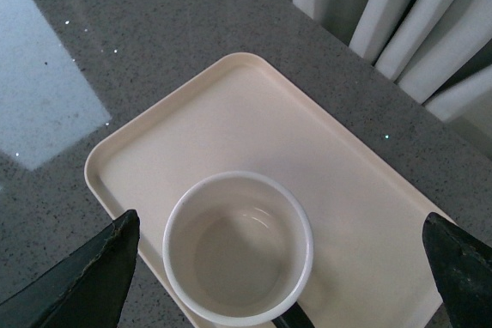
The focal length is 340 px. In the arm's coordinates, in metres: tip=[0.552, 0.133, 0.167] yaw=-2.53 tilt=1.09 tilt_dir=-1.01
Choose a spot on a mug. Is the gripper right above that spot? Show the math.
Mug: pixel (237, 247)
Spot straight below the gripper: (237, 307)
Gap right in the image ~ -0.001 m
Gap up in the image ~ 0.047 m
Image right, in the arm's axes = (cos(yaw), sin(yaw)) = (cos(-2.53), sin(-2.53)) = (-0.819, -0.574)
Image up, in the arm's axes = (-sin(yaw), cos(yaw)) = (0.574, -0.819)
Move = gap right * image right + gap up * image up = -0.001 * (-0.819, -0.574) + 0.047 * (0.574, -0.819) = (0.028, -0.038) m
New position = tip + move = (0.552, 0.133) + (0.028, -0.038) = (0.580, 0.095) m
Distance to move = sqrt(0.028**2 + (-0.038)**2) = 0.047 m
Lined up (within 0.02 m)? 0.047 >= 0.02, so no
